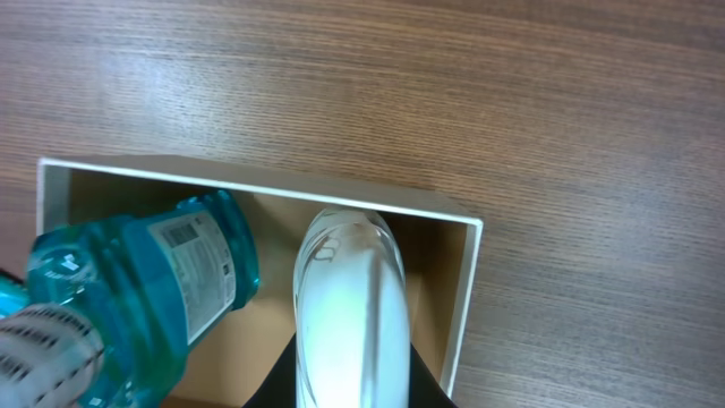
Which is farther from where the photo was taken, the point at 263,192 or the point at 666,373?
the point at 666,373

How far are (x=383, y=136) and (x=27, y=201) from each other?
26.0 cm

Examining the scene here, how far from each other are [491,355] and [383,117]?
7.26 inches

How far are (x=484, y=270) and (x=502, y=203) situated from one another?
0.048 metres

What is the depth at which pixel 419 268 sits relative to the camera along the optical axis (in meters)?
0.250

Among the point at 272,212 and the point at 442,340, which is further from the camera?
the point at 272,212

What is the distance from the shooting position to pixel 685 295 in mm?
250

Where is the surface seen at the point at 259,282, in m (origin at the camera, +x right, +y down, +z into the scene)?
(-0.070, 0.056, 0.259)

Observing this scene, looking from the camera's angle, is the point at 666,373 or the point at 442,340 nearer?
the point at 442,340

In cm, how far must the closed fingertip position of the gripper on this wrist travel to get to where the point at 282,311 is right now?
18.3

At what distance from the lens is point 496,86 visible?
0.238m

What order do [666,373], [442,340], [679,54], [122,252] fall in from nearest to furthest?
[122,252]
[442,340]
[679,54]
[666,373]

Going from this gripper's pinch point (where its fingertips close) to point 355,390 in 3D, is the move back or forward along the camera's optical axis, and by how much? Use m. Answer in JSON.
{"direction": "back", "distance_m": 0.036}

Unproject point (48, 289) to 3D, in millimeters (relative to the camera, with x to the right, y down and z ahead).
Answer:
(-106, 30, 125)

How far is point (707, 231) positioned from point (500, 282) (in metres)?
0.140

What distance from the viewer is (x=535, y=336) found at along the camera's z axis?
0.258 m

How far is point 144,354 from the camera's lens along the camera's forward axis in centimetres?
13.6

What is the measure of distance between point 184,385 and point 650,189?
0.358 metres

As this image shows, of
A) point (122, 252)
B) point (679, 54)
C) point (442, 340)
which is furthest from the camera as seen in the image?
point (679, 54)

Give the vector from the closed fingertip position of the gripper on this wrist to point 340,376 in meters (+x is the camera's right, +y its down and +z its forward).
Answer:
(-0.003, -0.007, -0.036)

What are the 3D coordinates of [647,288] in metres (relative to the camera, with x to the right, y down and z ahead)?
(0.198, 0.059, 0.250)

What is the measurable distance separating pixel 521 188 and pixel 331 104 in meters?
0.139

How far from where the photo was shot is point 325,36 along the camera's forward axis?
24.0cm

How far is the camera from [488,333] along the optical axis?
0.852 feet

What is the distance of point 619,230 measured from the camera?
0.246m

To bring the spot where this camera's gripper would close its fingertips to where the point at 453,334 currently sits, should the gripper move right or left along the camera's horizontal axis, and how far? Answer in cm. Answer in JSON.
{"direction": "right", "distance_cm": 4.0}

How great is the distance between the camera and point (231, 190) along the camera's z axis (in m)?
0.254
